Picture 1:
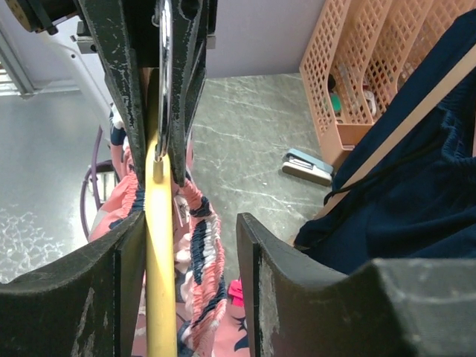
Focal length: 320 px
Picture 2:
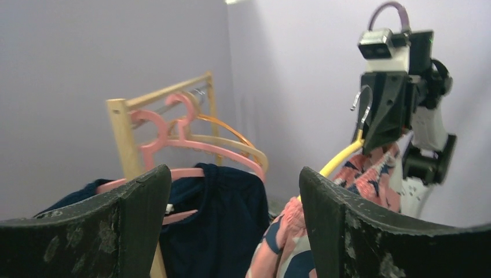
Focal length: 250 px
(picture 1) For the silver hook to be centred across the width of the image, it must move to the right.
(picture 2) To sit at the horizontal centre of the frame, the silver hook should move left.
